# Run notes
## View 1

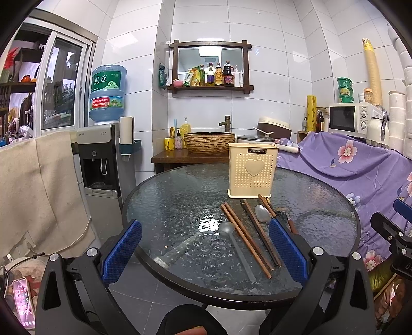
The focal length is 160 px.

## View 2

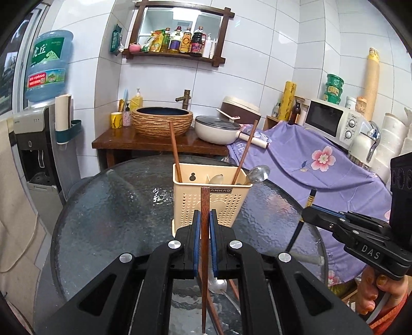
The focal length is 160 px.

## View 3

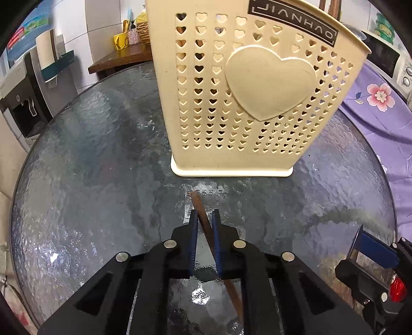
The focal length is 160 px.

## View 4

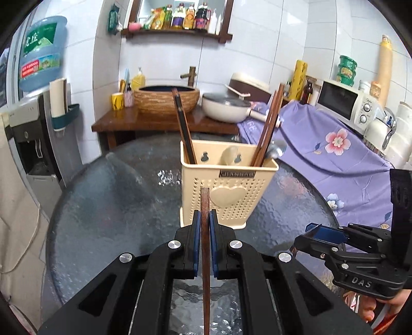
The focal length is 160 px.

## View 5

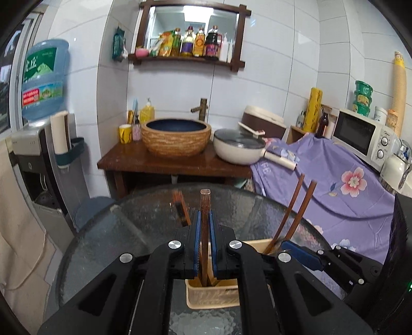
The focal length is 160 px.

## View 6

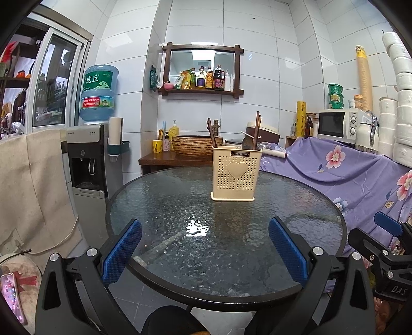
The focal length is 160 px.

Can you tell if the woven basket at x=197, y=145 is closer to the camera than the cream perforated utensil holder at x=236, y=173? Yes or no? no
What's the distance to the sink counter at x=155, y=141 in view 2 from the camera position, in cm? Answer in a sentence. Seen from the camera, the sink counter at x=155, y=141 in view 2 lies at a depth of 82.2 centimeters.
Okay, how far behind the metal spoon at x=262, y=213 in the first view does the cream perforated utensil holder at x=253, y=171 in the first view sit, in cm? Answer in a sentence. Seen from the camera, the cream perforated utensil holder at x=253, y=171 in the first view lies further off than the metal spoon at x=262, y=213 in the first view by about 8.5 centimeters.
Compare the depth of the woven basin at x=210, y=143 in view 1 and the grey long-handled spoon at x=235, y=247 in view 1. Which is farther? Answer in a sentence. Of the woven basin at x=210, y=143 in view 1 and the grey long-handled spoon at x=235, y=247 in view 1, the more remote from the camera is the woven basin.
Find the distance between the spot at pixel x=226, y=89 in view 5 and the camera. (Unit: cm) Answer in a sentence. Judging by eye, the spot at pixel x=226, y=89 in view 5 is 97.8 centimeters from the camera.
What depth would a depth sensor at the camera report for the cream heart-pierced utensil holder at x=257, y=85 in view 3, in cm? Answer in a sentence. The distance between the lens and the cream heart-pierced utensil holder at x=257, y=85 in view 3 is 7.4 centimeters.
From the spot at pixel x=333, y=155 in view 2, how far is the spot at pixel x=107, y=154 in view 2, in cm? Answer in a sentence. The distance of the spot at pixel x=333, y=155 in view 2 from the spot at pixel x=107, y=154 in view 2 is about 128.2 centimeters.
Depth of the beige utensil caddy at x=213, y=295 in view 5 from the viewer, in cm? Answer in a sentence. The range from the camera to the beige utensil caddy at x=213, y=295 in view 5 is 16.6 centimeters.
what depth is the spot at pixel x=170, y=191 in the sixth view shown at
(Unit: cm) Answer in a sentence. Relative to the camera, the spot at pixel x=170, y=191 in the sixth view shown sits at a depth of 52.8 centimeters.
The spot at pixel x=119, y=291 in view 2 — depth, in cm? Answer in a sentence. The spot at pixel x=119, y=291 in view 2 has a depth from the camera of 4.4 centimeters.
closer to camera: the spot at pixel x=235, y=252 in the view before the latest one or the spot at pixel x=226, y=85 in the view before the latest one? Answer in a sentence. Of the spot at pixel x=235, y=252 in the view before the latest one and the spot at pixel x=226, y=85 in the view before the latest one, the one in front from the camera's view is the spot at pixel x=235, y=252 in the view before the latest one.
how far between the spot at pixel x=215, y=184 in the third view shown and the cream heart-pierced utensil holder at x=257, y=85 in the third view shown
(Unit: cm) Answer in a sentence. From the spot at pixel x=215, y=184 in the third view shown to the cream heart-pierced utensil holder at x=257, y=85 in the third view shown it is 9.9 centimeters.
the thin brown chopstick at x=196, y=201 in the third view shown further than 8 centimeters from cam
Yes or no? yes
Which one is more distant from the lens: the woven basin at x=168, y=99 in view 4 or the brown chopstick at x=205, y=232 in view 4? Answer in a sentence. Given the woven basin at x=168, y=99 in view 4 and the brown chopstick at x=205, y=232 in view 4, the farther one from the lens is the woven basin.
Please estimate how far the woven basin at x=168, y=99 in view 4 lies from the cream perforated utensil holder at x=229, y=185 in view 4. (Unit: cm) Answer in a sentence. Between the woven basin at x=168, y=99 in view 4 and the cream perforated utensil holder at x=229, y=185 in view 4, the distance is 62.8 centimeters.
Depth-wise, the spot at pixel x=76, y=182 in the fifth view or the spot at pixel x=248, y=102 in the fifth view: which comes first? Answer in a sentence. In the comparison between the spot at pixel x=76, y=182 in the fifth view and the spot at pixel x=248, y=102 in the fifth view, the closer to the camera is the spot at pixel x=76, y=182 in the fifth view.
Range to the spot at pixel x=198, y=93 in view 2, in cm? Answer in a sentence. The spot at pixel x=198, y=93 in view 2 appears at a camera distance of 111.9 centimeters.
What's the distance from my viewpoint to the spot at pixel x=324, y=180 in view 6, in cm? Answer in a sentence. In camera coordinates, the spot at pixel x=324, y=180 in view 6 has a depth of 73.4 centimeters.
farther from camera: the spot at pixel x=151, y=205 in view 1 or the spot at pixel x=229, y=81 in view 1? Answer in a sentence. Between the spot at pixel x=151, y=205 in view 1 and the spot at pixel x=229, y=81 in view 1, the object deeper in the scene is the spot at pixel x=229, y=81 in view 1.
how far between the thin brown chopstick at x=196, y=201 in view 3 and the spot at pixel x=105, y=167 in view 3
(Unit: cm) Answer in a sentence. The estimated distance from the spot at pixel x=105, y=167 in view 3 to the thin brown chopstick at x=196, y=201 in view 3 is 11.2 centimeters.
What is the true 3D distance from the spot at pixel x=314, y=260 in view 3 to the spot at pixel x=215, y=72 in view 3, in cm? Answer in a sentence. The Euclidean distance from the spot at pixel x=314, y=260 in view 3 to the spot at pixel x=215, y=72 in view 3 measures 17.5 centimeters.
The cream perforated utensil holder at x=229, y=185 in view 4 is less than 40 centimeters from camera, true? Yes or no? yes
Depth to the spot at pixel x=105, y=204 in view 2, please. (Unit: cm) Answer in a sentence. The spot at pixel x=105, y=204 in view 2 is at a depth of 36.7 centimeters.
